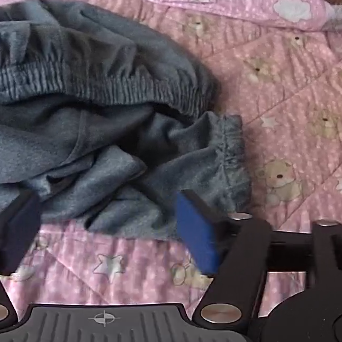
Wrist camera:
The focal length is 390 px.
I want to know how far the spot at <11, 30> is from the camera.
309 millimeters

I want to know how far the spot at <235, 111> is from the camera.
447 millimeters

I want to know how far the spot at <278, 36> is from the camera.
575 millimeters

